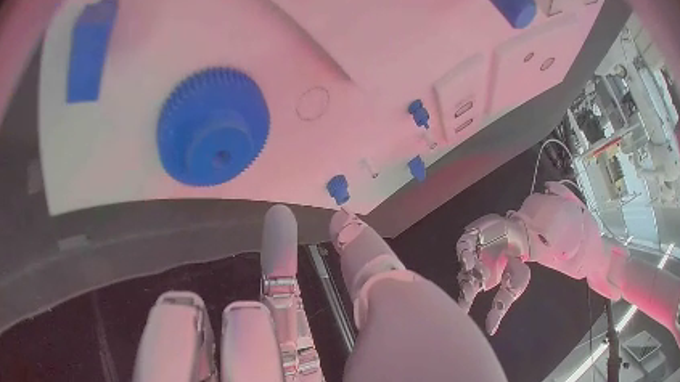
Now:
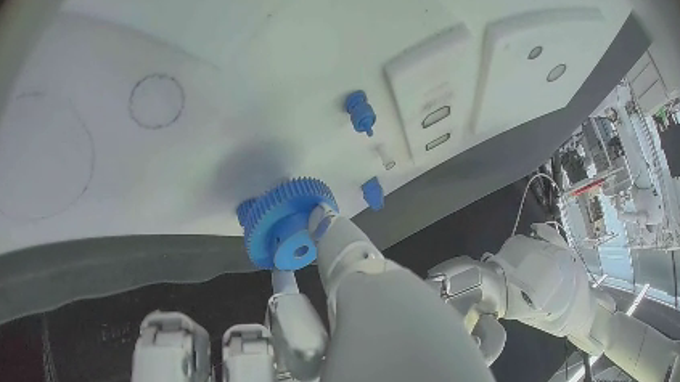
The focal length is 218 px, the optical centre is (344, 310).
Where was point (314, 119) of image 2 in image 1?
[389, 119]
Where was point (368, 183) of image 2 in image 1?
[414, 160]
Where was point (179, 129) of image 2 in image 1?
[315, 122]
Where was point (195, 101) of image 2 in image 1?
[330, 106]
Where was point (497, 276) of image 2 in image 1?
[519, 227]
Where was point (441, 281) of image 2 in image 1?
[476, 234]
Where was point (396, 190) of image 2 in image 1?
[434, 162]
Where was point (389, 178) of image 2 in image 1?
[429, 155]
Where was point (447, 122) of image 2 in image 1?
[471, 112]
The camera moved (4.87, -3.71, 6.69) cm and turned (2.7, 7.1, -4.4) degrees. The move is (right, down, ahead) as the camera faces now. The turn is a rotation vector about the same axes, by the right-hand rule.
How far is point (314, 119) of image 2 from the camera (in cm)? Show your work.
Same point in image 1: (389, 119)
Lens distortion: too large to triangulate
Depth by eye: about 11.2 cm
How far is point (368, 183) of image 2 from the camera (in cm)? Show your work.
Same point in image 1: (414, 160)
Lens distortion: too large to triangulate
Depth by eye: about 21.3 cm
